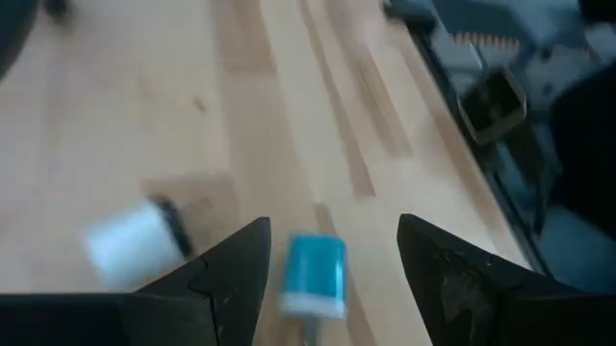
Input: Before I do anything, I need to know how wide the blue charger block at pixel (313, 298) is.
Output: About 27 mm.
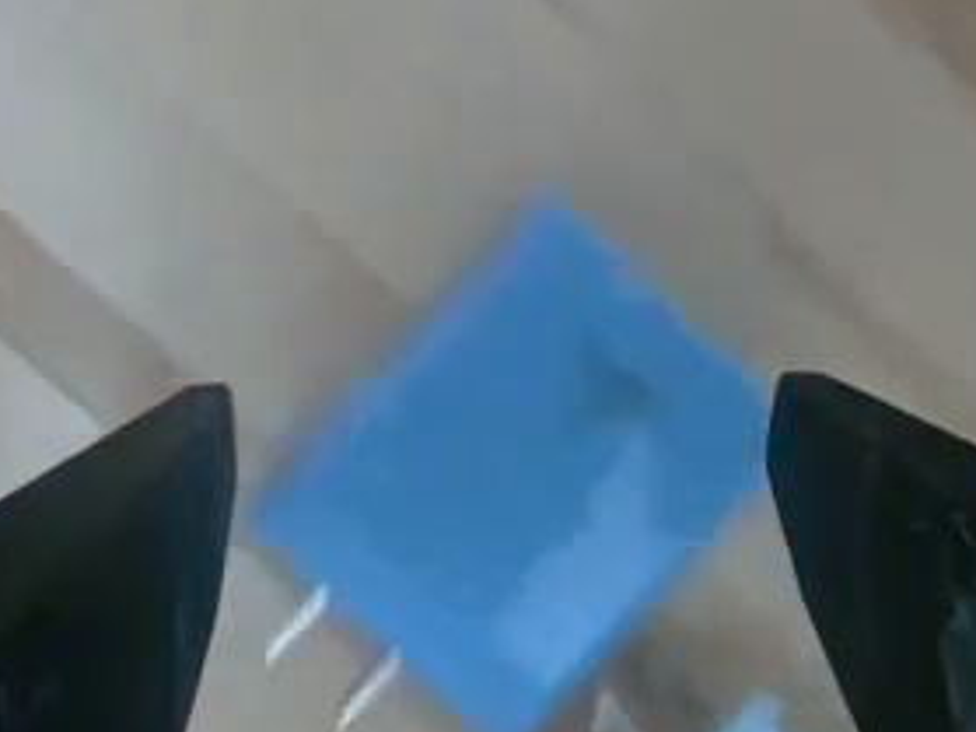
Input: Before I do anything, I need to know how wide the blue block at pixel (501, 499) is.
Output: About 55 mm.
